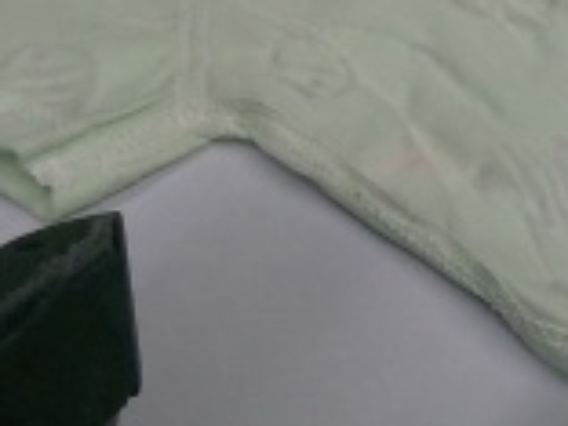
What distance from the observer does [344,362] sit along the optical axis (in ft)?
0.510

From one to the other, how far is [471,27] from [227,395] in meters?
0.113

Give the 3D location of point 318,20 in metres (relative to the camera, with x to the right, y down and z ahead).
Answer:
(0.009, -0.050, 0.204)

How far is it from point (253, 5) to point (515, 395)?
120mm

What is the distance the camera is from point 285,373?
155 millimetres

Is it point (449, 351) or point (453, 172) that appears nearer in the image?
point (449, 351)

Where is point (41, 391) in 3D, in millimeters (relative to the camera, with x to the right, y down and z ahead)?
(-21, 16, 76)

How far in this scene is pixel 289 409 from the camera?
0.496 ft

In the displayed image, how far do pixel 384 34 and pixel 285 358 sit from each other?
9.0 centimetres

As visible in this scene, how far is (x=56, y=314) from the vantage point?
0.255 feet

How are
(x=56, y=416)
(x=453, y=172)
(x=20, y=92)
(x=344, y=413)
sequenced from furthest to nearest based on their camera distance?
1. (x=20, y=92)
2. (x=453, y=172)
3. (x=344, y=413)
4. (x=56, y=416)

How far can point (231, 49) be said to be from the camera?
19.9cm

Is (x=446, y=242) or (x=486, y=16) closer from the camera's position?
(x=446, y=242)

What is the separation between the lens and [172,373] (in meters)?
0.157

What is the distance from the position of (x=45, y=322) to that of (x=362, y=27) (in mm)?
144

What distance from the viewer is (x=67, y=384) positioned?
0.080 meters

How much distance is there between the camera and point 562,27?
202 mm

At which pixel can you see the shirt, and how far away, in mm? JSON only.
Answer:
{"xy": [497, 63], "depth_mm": 195}
